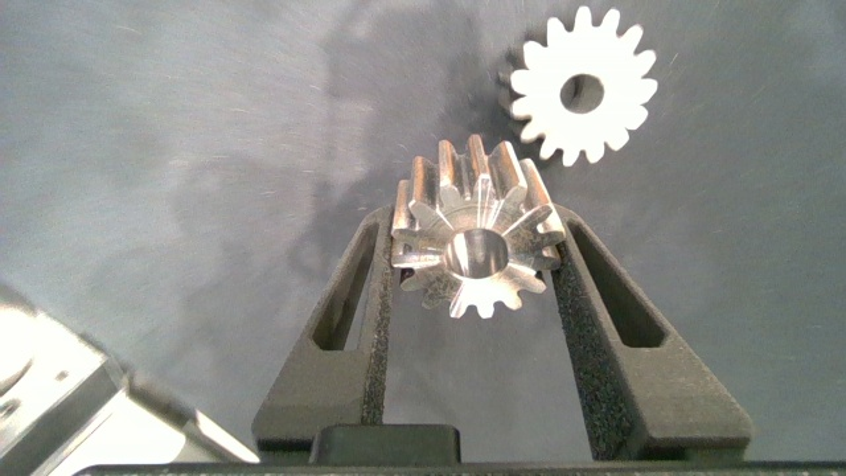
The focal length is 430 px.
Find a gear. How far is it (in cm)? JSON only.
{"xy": [477, 232], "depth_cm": 10.1}
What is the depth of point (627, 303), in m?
0.09
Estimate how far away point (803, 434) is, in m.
0.25
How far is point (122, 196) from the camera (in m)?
0.19
